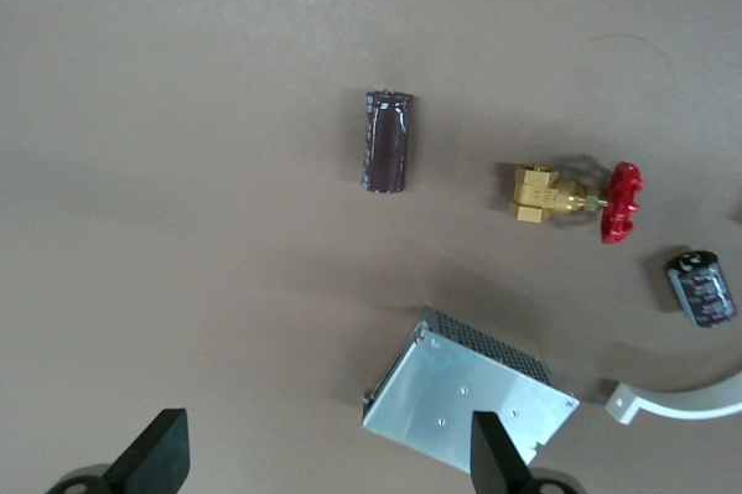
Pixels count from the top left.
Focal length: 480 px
Q1. Which is closer to the robot gripper's fingertips: the dark cylindrical electrolytic capacitor, or the red-handled brass valve?
A1. The dark cylindrical electrolytic capacitor.

Q2. Give the sideways direction in the photo in which the grey metal box near (x=471, y=388) must be moved to align with the gripper.
A2. Left.

Q3. vertically in the picture, does the red-handled brass valve go down or up to reach the grey metal box near (x=471, y=388)?
A3. Down.

